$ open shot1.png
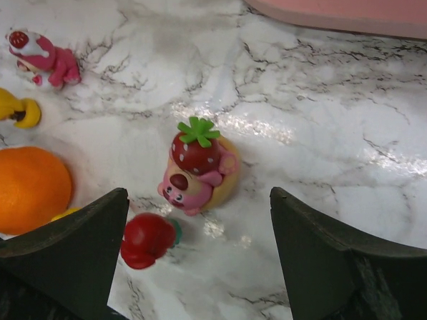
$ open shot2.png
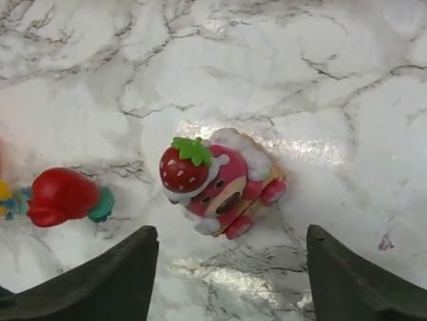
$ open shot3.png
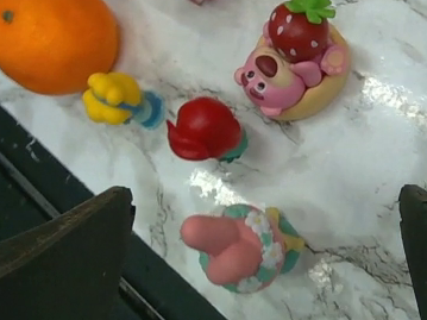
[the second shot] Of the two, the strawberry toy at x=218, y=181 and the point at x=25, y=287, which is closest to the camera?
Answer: strawberry toy at x=218, y=181
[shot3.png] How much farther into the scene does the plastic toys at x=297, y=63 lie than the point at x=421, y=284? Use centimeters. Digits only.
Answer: 10.6
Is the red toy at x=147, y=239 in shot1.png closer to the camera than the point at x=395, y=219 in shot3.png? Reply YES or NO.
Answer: YES
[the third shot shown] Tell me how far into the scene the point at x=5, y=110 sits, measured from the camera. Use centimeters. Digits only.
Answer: 38.2
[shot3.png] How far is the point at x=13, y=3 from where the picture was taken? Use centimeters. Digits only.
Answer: 28.3
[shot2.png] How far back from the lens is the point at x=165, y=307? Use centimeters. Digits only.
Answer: 22.6
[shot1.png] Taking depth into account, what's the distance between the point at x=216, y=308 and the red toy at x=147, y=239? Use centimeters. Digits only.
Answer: 8.1
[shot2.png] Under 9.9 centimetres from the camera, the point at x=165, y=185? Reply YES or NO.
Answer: NO
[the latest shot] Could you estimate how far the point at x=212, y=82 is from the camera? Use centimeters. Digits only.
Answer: 29.5
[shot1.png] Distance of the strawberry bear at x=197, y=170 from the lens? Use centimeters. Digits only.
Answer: 17.5
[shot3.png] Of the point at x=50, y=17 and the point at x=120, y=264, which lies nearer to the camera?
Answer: point at x=120, y=264
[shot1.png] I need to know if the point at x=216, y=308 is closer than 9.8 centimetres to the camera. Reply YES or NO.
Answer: NO
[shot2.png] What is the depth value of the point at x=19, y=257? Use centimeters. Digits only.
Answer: 28.6
